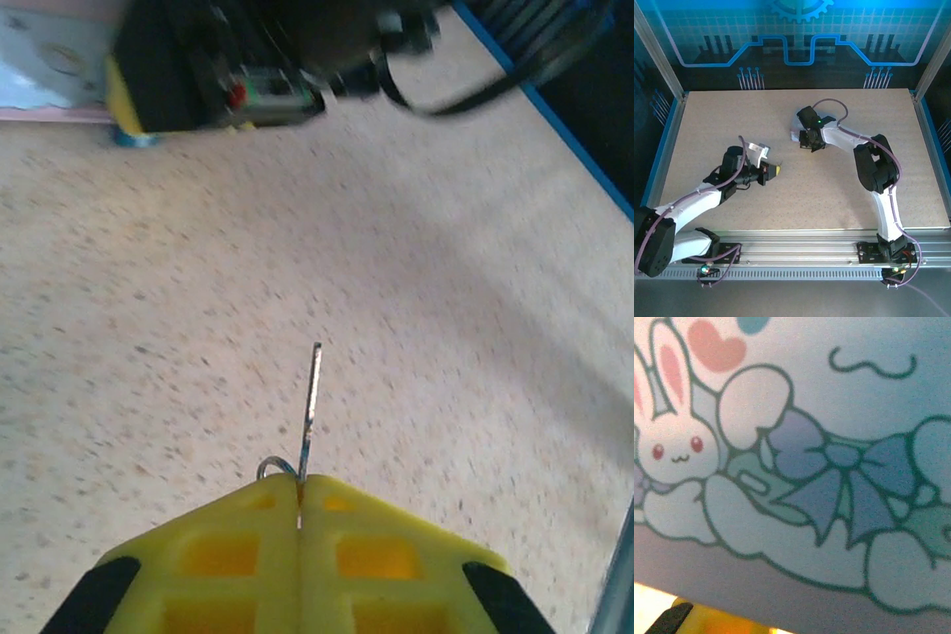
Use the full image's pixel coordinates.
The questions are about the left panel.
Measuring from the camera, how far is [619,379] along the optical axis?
16.85 inches

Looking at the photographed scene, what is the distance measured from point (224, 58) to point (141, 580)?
0.15 meters

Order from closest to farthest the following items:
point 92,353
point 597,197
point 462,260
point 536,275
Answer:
point 92,353, point 462,260, point 536,275, point 597,197

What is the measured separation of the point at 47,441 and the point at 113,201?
0.12m

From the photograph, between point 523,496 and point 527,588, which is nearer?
point 527,588

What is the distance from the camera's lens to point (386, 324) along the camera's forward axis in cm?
31.2

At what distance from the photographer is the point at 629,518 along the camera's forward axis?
0.35m

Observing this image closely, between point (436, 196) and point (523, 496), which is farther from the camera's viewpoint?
point (436, 196)

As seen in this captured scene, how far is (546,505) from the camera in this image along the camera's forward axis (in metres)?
0.32

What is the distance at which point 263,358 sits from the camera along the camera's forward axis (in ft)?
0.83

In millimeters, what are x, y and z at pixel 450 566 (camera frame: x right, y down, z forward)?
(16, 31, 64)

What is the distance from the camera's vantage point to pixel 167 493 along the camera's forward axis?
0.20 m

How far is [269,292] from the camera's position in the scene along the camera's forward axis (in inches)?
10.84

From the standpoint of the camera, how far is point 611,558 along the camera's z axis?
323 mm

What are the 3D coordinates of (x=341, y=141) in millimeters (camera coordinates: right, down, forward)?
(18, -127, 374)

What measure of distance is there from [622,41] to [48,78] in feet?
2.08

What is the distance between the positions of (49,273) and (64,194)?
44mm
